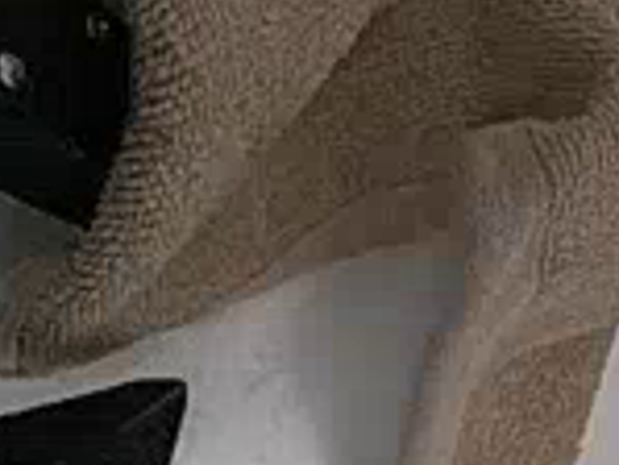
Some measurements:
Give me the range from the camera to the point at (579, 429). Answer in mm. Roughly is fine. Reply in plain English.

It's 253 mm away.

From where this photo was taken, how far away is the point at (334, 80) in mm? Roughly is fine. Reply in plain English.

Around 195 mm.

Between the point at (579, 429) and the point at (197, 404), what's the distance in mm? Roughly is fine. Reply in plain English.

About 110 mm apart.

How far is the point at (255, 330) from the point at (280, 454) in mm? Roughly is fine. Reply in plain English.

Straight line: 36 mm.

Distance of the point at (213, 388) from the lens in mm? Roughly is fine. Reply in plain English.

Looks like 222 mm.

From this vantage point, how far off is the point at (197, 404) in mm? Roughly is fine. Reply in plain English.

Roughly 221 mm.

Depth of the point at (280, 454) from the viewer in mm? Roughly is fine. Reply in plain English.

The point at (280, 454) sits about 234 mm away.

